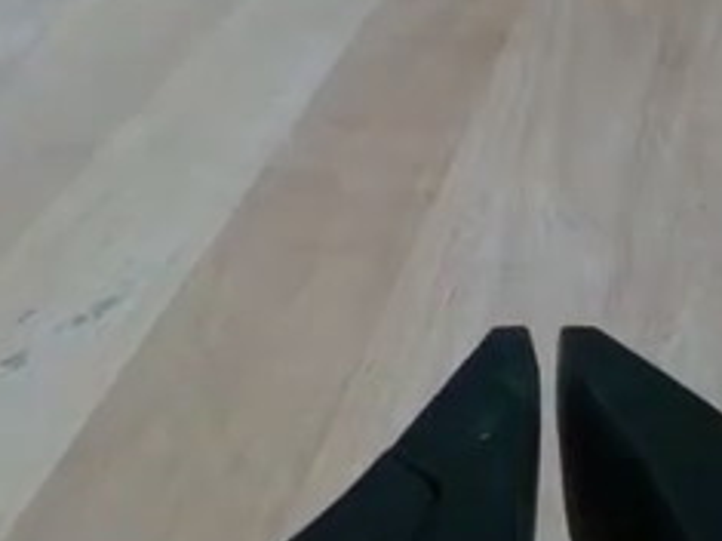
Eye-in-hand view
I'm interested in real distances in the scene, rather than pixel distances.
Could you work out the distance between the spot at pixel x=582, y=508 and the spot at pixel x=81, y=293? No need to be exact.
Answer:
16 centimetres
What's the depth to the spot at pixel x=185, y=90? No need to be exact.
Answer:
29 centimetres
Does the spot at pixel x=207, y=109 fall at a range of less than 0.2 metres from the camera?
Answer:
no
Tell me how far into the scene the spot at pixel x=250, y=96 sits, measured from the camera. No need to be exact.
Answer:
29 centimetres
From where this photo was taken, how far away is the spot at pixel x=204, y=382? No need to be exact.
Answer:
21 centimetres
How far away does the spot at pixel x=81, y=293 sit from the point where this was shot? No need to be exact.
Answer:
23 centimetres
